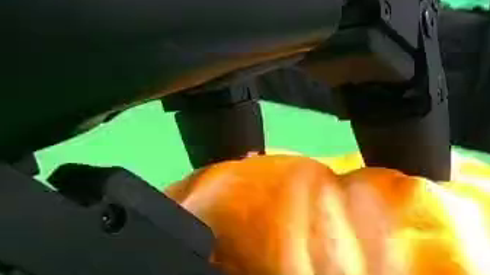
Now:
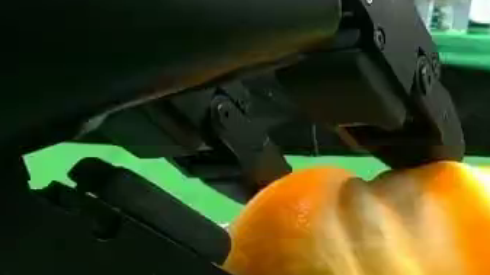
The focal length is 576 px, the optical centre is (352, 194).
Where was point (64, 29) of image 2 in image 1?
on the gripper
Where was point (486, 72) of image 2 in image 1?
out of view
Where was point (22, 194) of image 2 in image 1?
on the gripper
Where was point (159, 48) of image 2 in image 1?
on the gripper
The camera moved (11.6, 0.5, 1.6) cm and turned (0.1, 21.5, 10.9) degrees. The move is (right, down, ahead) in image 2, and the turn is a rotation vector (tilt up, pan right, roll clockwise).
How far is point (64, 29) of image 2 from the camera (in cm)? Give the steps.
Match in image 1: it moves with the camera, so can't triangulate
Depth by eye ≈ 6.0 cm
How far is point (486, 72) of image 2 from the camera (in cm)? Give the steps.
Match in image 1: out of view, so can't triangulate
Depth by eye ≈ 92.1 cm
